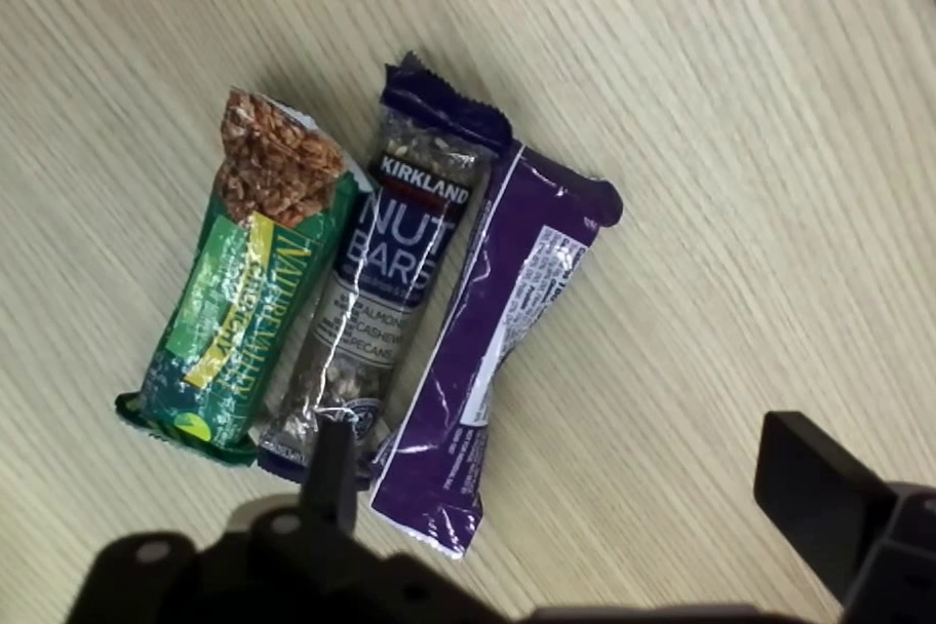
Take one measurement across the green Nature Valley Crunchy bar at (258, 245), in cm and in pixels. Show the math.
Actual span ≈ 12.2 cm
Edges: (181, 445), (307, 118)
Apparent span = √((307 - 181)² + (445 - 118)²) = 350 px
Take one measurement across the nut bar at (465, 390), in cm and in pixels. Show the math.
Actual span ≈ 13.9 cm
Edges: (402, 529), (568, 168)
Apparent span = √((568 - 402)² + (529 - 168)²) = 397 px
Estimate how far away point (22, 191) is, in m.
0.265
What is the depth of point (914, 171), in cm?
24.7
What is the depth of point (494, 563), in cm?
30.9
